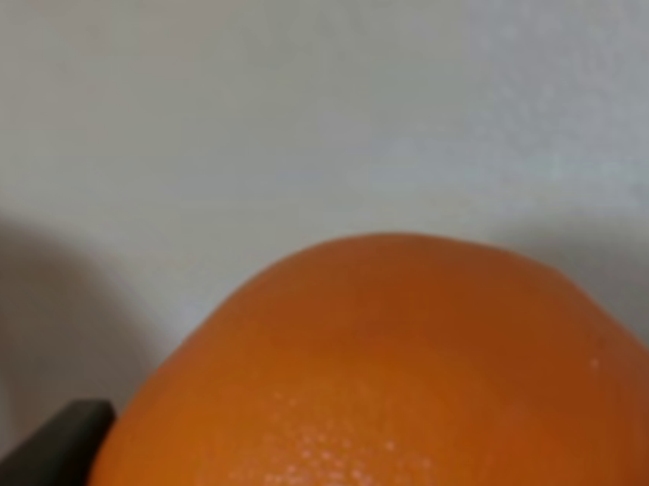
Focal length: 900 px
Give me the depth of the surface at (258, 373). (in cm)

The camera is 8.2 cm from the surface at (258, 373).

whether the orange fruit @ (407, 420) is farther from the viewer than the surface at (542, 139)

no

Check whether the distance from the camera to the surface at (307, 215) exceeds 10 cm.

yes

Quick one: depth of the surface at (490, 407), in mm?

The depth is 77 mm.

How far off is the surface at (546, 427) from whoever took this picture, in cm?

Maybe 7.7 cm.

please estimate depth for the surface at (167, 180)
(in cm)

Somewhere near 17.5 cm.

